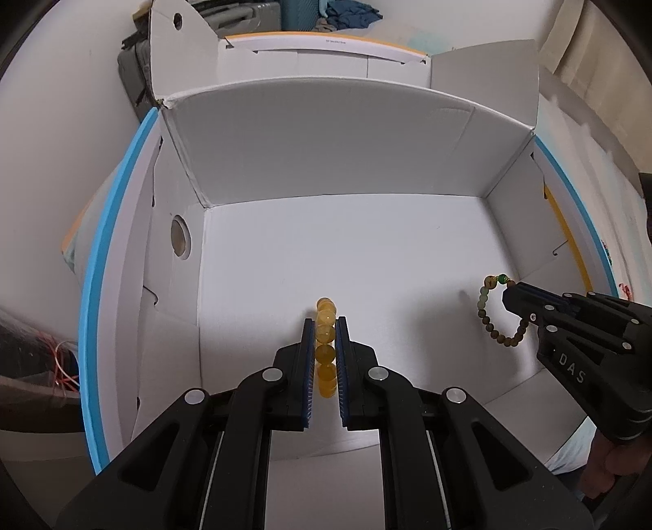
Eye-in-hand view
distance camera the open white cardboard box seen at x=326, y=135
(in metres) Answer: 0.170 m
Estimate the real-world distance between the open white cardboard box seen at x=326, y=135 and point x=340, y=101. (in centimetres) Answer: 3.1 cm
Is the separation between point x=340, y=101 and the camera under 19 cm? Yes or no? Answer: yes
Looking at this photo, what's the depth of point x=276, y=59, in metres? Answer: 0.265 m
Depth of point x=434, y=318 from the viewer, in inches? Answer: 7.6 in
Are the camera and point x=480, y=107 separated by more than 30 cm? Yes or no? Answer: no
